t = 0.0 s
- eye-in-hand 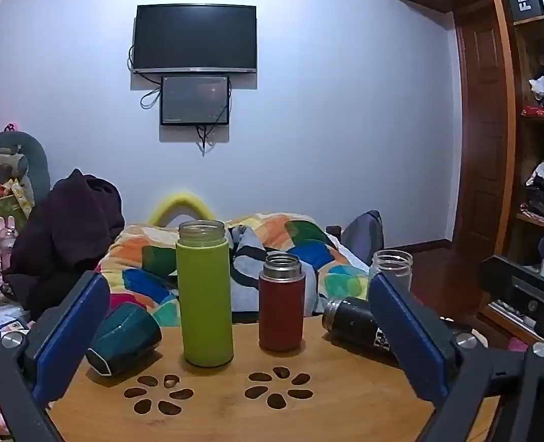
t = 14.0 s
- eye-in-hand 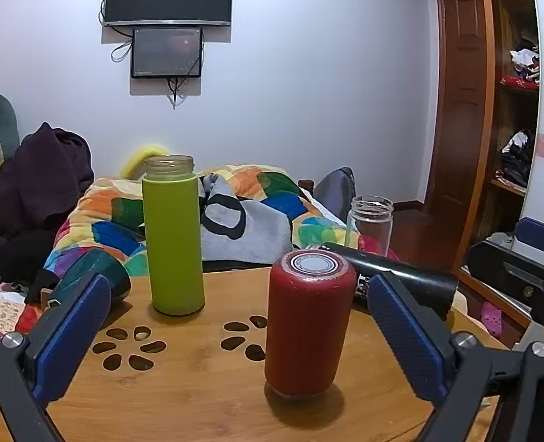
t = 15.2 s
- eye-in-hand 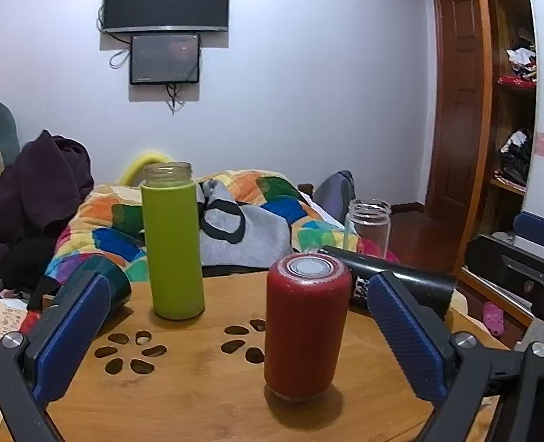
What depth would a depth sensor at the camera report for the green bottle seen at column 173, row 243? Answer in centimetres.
32.2 cm
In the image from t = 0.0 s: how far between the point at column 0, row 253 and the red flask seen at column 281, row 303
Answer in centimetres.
112.3 cm
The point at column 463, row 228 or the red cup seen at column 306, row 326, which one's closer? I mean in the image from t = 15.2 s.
the red cup seen at column 306, row 326
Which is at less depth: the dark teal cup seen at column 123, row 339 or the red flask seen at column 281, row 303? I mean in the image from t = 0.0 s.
the dark teal cup
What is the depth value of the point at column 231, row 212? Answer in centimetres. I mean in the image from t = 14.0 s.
71.0 cm
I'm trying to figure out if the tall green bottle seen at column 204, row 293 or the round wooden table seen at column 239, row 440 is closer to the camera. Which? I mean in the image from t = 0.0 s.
the round wooden table
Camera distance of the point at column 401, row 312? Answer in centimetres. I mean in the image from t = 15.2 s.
9.2 cm
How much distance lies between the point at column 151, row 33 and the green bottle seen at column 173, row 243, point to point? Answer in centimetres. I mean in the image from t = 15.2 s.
163.8 cm
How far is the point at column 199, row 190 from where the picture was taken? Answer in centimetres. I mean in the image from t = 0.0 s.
186.3 cm
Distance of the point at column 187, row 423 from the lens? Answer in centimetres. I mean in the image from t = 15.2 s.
21.1 cm
